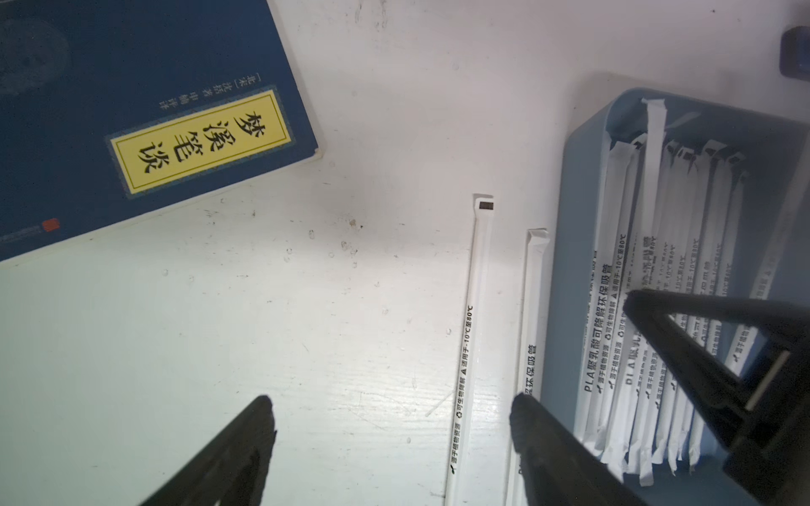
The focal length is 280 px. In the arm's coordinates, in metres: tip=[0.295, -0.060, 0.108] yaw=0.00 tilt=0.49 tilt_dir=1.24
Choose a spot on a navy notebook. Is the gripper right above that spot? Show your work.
Navy notebook: pixel (153, 106)
Going straight down, the gripper lands at: (376, 327)
Error right in the picture ~ -0.126 m
Error up in the picture ~ 0.126 m
Picture right, in the arm's axes = (cos(yaw), sin(yaw)) = (cos(0.00), sin(0.00)) = (1.000, 0.000)
Picture up, in the arm's axes = (-sin(yaw), cos(yaw)) = (0.000, 1.000)
Move = error right * picture right + error up * picture up = -0.126 * (1.000, 0.000) + 0.126 * (0.000, 1.000) = (-0.126, 0.126) m
Goal = tip + move = (0.295, -0.060) + (-0.126, 0.126) = (0.169, 0.066) m
Distance to move = sqrt((-0.126)**2 + 0.126**2) = 0.178 m
Lined up (within 0.02 m)? 0.178 >= 0.02, so no
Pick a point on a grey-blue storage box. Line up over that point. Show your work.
Grey-blue storage box: pixel (718, 123)
Going straight down, the gripper lands at: (376, 327)
Error right in the picture ~ 0.244 m
Error up in the picture ~ 0.132 m
Picture right, in the arm's axes = (cos(yaw), sin(yaw)) = (cos(0.00), sin(0.00)) = (1.000, 0.000)
Picture up, in the arm's axes = (-sin(yaw), cos(yaw)) = (0.000, 1.000)
Move = error right * picture right + error up * picture up = 0.244 * (1.000, 0.000) + 0.132 * (0.000, 1.000) = (0.244, 0.132) m
Goal = tip + move = (0.295, -0.060) + (0.244, 0.132) = (0.539, 0.072) m
Distance to move = sqrt(0.244**2 + 0.132**2) = 0.277 m
Lined up before moving (within 0.02 m)? 0.277 >= 0.02, so no
